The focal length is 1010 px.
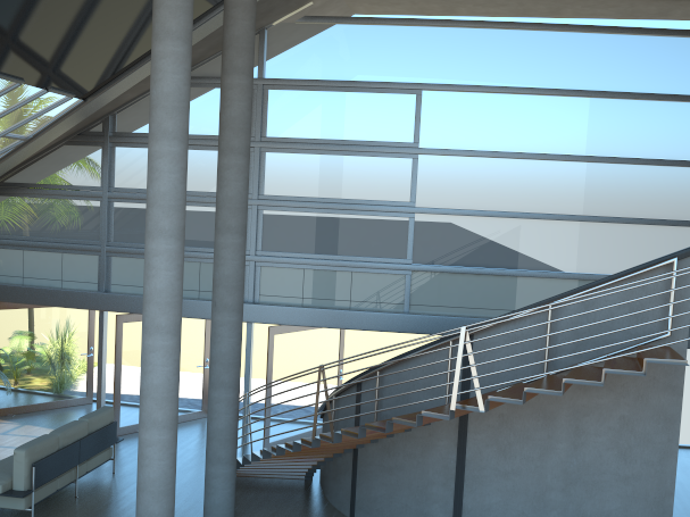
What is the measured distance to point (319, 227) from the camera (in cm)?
1571

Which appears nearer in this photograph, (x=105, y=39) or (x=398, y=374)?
(x=398, y=374)

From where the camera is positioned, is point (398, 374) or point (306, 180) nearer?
point (398, 374)

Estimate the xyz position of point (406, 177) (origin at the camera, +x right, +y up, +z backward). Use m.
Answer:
(0.94, 1.23, -15.54)

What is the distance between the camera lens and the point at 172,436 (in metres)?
9.68

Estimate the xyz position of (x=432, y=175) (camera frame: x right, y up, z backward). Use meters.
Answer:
(1.33, 1.26, -15.51)

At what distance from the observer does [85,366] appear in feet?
59.9

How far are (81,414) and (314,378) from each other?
4291 millimetres

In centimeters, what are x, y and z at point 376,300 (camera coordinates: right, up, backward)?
(49, -66, -1567)

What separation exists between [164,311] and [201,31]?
19.1 feet

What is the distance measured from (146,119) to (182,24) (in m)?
6.91

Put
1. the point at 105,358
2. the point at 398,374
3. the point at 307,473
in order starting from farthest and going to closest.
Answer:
the point at 105,358 → the point at 307,473 → the point at 398,374

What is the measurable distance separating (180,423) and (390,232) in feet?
16.6

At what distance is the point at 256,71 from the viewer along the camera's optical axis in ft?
51.7

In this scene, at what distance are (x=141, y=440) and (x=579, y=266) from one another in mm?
8247

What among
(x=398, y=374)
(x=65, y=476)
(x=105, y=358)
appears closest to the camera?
(x=398, y=374)

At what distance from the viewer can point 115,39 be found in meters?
13.0

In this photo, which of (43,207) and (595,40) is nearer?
(595,40)

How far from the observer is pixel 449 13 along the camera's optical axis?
16907 mm

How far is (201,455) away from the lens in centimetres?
1510

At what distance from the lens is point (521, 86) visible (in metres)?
15.4

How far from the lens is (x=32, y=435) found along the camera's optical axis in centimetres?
1570

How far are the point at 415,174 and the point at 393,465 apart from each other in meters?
5.37
